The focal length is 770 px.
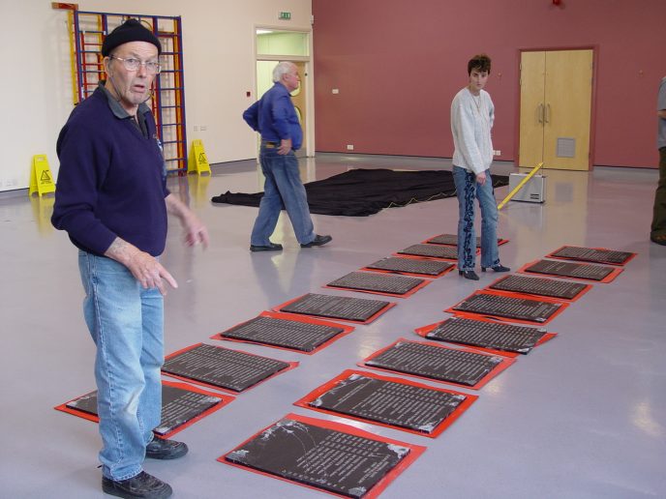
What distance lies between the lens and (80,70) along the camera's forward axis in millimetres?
10547

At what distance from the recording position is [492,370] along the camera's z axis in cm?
377

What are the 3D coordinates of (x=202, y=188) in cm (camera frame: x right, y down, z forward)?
(-187, -88, 1096)

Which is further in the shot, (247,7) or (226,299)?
(247,7)

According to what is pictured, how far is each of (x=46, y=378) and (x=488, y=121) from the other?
3.34 meters

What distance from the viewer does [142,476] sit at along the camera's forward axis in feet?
8.54

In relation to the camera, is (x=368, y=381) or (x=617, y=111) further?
(x=617, y=111)

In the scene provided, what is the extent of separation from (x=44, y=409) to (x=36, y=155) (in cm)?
784

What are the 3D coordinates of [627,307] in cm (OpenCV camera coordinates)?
(185, 36, 480)

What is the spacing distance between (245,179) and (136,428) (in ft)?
31.6

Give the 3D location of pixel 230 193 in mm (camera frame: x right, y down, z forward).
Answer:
(-1312, -715, 9828)

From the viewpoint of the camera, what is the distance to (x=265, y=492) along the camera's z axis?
2680 mm

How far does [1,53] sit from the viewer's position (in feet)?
32.2

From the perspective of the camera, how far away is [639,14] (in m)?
11.5

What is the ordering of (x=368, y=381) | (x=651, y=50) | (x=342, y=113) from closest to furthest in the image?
(x=368, y=381) → (x=651, y=50) → (x=342, y=113)

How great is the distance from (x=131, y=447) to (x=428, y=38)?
12.2 metres

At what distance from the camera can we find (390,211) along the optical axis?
8.63 m

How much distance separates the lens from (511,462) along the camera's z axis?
284cm

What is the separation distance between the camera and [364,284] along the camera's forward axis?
213 inches

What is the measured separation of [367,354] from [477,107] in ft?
6.89

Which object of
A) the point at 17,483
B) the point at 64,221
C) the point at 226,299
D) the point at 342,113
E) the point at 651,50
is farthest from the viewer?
the point at 342,113

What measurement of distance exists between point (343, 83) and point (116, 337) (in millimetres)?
13091

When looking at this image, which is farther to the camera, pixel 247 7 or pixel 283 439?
pixel 247 7
